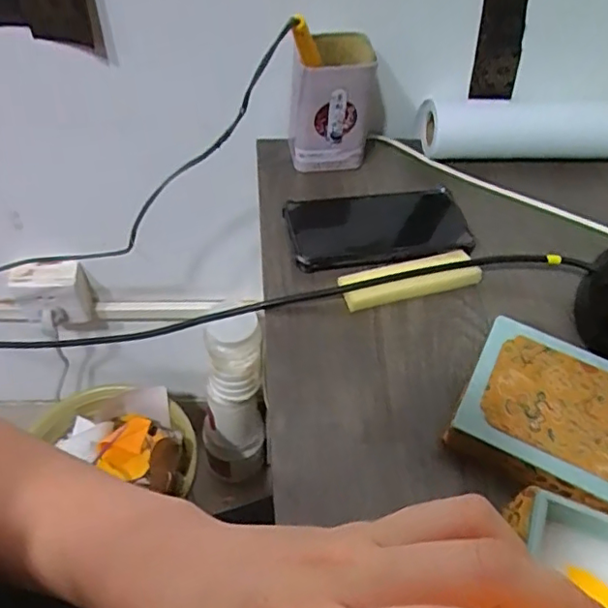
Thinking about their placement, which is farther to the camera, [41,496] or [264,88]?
[264,88]

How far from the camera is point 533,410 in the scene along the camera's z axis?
405mm

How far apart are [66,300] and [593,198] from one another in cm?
65.9

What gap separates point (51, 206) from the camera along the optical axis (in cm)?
80.5

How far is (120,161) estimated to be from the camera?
0.755 metres

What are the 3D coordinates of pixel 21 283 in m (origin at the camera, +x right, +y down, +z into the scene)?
(-0.365, -0.027, 0.751)

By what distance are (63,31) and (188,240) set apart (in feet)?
0.943

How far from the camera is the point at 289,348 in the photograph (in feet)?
1.524

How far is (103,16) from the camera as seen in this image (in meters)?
0.470

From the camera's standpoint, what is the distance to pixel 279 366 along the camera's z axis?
17.89 inches

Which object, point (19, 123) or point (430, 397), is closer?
point (430, 397)

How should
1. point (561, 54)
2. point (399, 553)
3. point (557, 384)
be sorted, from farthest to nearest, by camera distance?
1. point (561, 54)
2. point (557, 384)
3. point (399, 553)

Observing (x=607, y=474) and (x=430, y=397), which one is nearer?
(x=607, y=474)

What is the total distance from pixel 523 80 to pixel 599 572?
1.569 feet

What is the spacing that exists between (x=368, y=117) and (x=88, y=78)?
0.933 ft

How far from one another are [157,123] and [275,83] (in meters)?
0.245

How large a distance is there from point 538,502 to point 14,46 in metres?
0.564

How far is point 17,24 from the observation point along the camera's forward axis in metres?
0.536

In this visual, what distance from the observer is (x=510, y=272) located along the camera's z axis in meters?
0.527

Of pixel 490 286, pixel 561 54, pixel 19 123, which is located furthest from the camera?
pixel 19 123

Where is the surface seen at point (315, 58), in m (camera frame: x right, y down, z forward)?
(0.010, -0.219, 0.518)

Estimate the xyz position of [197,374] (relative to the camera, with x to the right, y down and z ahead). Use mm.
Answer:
(-186, 123, 1022)

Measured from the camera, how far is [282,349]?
464 mm
